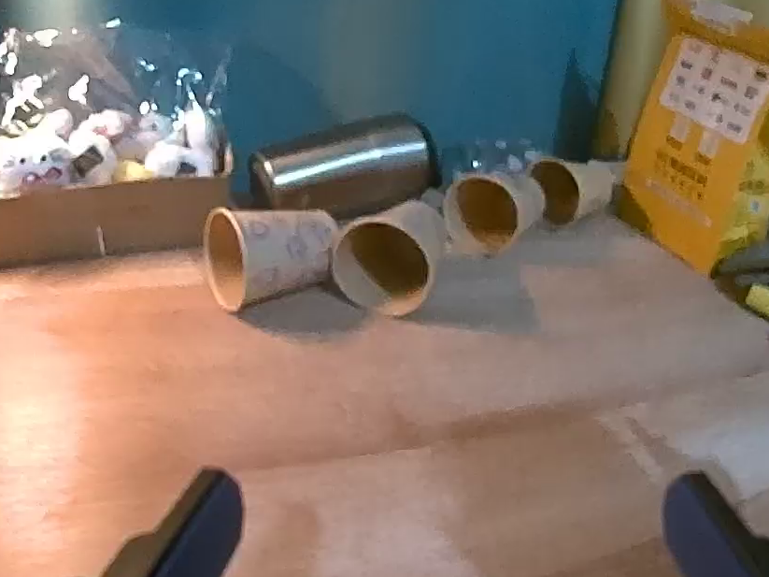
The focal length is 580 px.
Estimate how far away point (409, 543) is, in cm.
25.8
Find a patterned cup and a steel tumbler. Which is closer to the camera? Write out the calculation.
Patterned cup: at (265, 264), depth ~ 35.1 cm
Steel tumbler: at (345, 168), depth ~ 46.8 cm
Compare the depths: 35.1 < 46.8
Closer: patterned cup
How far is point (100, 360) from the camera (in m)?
0.312
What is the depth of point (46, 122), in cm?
34.2
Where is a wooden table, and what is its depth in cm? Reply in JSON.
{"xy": [359, 469], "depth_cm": 28.9}
